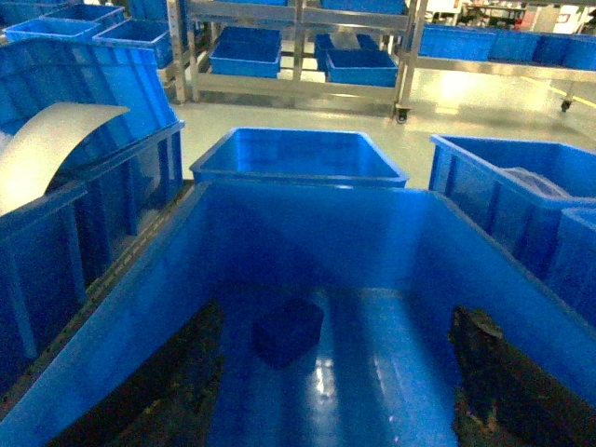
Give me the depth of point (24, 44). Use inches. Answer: I'd estimate 17.7 in.
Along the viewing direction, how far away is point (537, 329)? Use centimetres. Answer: Depth: 27.8 cm.
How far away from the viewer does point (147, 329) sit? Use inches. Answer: The camera is 10.7 in from point (147, 329).
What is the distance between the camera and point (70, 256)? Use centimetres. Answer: About 44.7 cm from the camera.
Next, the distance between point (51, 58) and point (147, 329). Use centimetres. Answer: They're about 41.2 cm apart.
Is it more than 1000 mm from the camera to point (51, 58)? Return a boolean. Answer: false
